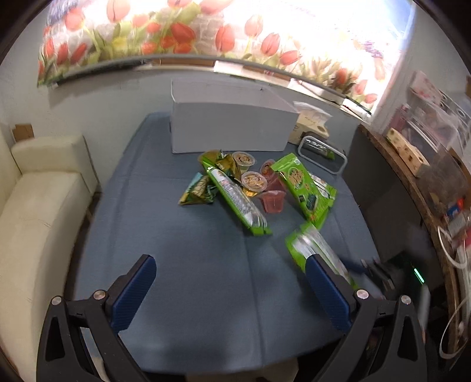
What are the coordinates, in inches, of the large green packet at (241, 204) in a camera-centered frame with axes x right, y down, z forward? 0.5, 0.1, 9.7
